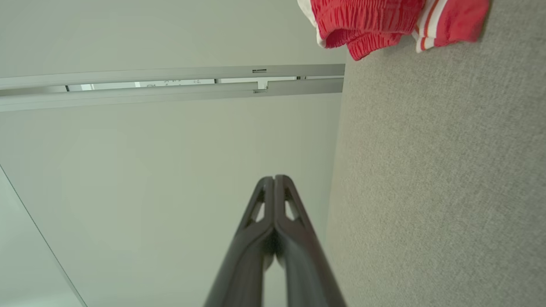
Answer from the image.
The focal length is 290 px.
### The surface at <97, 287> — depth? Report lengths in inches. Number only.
41.7

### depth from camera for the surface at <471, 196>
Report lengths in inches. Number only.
7.2

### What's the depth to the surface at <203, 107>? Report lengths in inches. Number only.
29.3

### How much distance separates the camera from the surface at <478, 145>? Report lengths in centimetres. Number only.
17.5

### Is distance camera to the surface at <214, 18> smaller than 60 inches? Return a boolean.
true

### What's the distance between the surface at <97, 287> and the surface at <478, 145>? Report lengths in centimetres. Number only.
129.7

